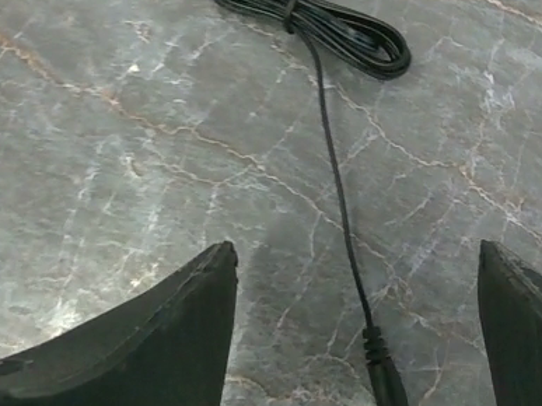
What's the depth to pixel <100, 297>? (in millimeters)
174 millimeters

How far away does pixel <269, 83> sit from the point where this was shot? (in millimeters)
180 millimeters

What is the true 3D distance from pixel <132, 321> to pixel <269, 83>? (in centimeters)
10.0 centimeters

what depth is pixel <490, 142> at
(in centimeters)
17.3 centimeters

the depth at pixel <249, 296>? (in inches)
6.7 inches

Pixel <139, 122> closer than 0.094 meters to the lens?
nope

